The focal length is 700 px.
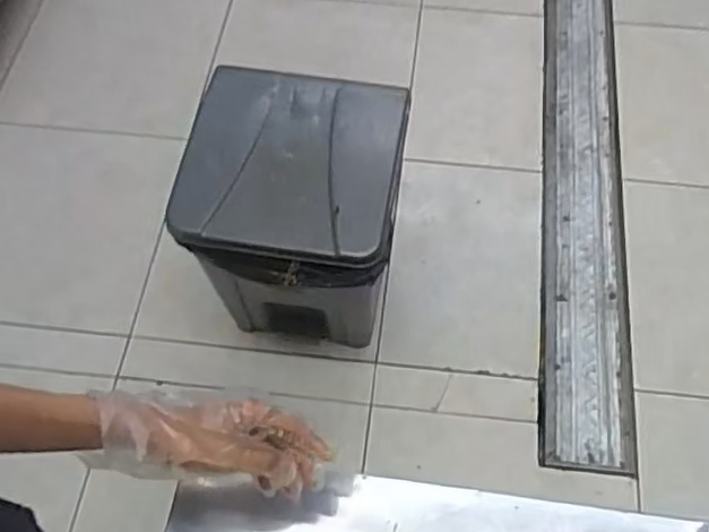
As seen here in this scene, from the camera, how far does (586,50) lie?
7.253ft

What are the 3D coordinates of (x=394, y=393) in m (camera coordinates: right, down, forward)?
(0.095, 0.304, 1.663)

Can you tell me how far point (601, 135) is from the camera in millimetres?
2047

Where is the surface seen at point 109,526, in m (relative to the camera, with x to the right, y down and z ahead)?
(-0.547, 0.582, 1.579)

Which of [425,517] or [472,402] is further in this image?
[472,402]

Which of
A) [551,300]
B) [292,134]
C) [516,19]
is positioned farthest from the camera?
[516,19]

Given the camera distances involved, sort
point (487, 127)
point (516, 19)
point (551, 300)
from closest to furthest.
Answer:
point (551, 300) → point (487, 127) → point (516, 19)

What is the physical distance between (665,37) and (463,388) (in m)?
1.393

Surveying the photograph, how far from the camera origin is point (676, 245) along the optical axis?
187.3cm

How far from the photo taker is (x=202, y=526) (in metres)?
0.700

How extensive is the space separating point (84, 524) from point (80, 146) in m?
1.091

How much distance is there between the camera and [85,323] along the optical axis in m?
1.820

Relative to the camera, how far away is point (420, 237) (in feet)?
6.180

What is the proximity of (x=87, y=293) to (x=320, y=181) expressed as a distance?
2.783ft

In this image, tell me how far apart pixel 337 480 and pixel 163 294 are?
1.145 metres

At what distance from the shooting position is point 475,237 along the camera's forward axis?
6.165ft

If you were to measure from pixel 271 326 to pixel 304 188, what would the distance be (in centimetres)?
43.6

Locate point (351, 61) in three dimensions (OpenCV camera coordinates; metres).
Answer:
(-0.009, -0.598, 2.066)

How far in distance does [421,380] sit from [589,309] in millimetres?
476

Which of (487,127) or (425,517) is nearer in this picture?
(425,517)

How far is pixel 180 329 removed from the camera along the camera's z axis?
5.752ft

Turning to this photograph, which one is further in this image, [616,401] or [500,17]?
[500,17]

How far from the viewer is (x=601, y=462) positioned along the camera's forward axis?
5.063 feet
